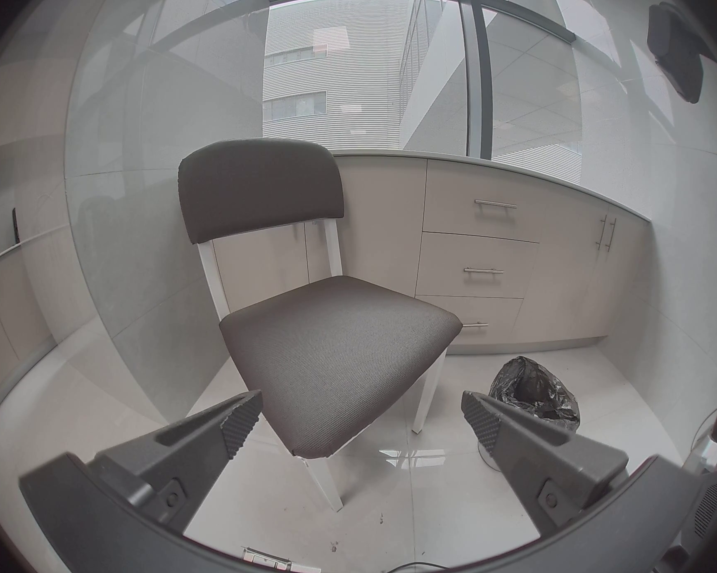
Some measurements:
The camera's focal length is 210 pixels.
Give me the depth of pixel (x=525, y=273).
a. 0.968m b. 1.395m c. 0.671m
c
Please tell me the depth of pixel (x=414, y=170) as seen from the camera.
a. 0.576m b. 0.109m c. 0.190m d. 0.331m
a
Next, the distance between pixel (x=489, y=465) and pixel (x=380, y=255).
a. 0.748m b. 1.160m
a
